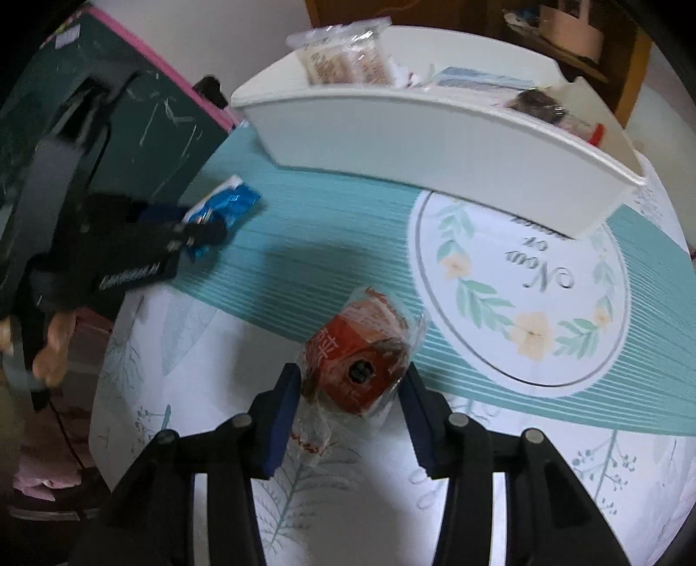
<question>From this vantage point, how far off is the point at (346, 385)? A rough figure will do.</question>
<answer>10 centimeters</answer>
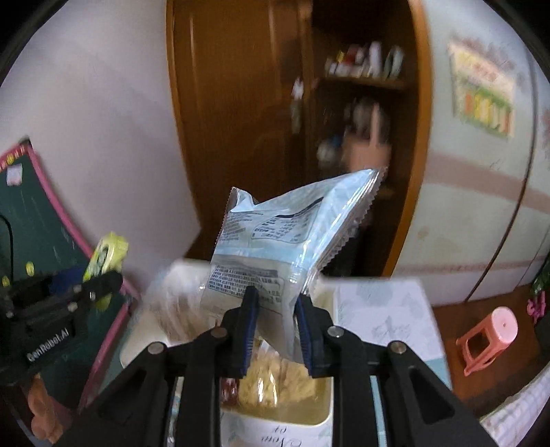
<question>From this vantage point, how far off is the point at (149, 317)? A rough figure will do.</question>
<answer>31 centimeters</answer>
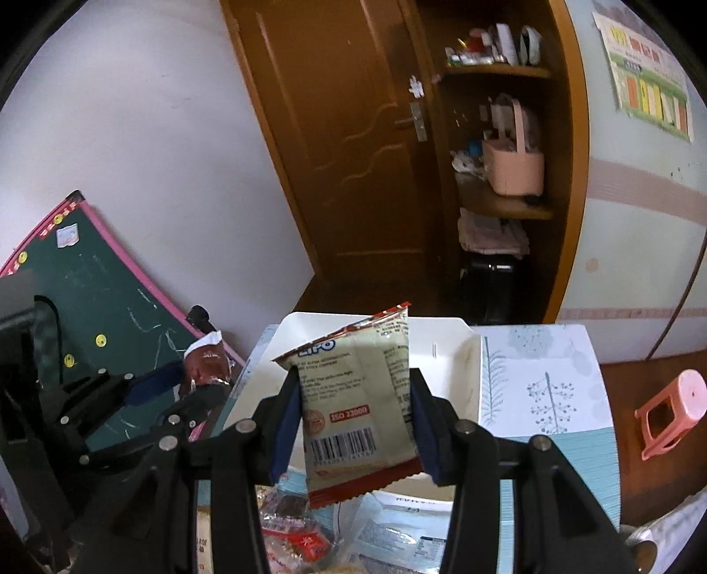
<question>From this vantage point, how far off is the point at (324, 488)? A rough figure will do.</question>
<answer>9 centimeters</answer>
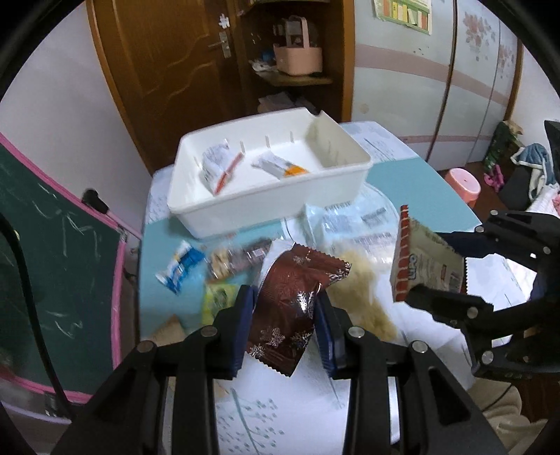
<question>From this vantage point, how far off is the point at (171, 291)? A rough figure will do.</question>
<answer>29 centimeters</answer>
